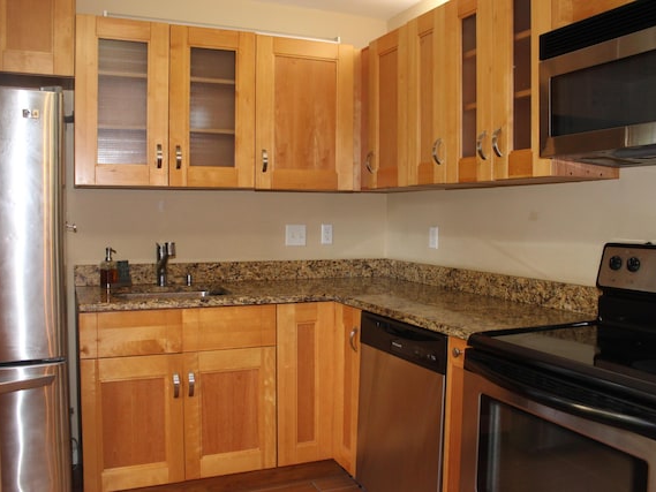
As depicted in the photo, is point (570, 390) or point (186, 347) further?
point (186, 347)

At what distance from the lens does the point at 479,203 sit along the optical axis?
105 inches

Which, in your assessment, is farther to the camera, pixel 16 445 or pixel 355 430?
pixel 355 430

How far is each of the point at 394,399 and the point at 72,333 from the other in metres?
1.59

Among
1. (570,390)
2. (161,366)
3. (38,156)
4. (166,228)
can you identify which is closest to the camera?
(570,390)

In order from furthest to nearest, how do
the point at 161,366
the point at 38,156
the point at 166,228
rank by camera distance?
1. the point at 166,228
2. the point at 161,366
3. the point at 38,156

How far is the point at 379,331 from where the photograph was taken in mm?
2258

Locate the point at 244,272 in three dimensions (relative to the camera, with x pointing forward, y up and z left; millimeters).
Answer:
(3056, -138, 433)

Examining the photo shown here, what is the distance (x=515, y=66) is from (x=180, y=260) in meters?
1.81

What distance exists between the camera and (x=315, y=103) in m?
2.86

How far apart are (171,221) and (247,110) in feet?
2.26

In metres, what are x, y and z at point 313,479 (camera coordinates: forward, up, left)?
(2.61, -1.04, 0.07)

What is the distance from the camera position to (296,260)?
10.4 ft

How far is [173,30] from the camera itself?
8.52ft

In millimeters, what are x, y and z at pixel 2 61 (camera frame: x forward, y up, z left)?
(2308, 732, 1290)

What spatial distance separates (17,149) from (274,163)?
113cm

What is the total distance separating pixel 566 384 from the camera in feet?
4.68

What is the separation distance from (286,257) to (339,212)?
0.41 m

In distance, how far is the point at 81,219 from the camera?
110 inches

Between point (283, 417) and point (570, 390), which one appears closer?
point (570, 390)

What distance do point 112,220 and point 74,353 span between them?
2.17 ft

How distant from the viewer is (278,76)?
2793 millimetres

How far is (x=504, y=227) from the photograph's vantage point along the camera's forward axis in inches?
99.1
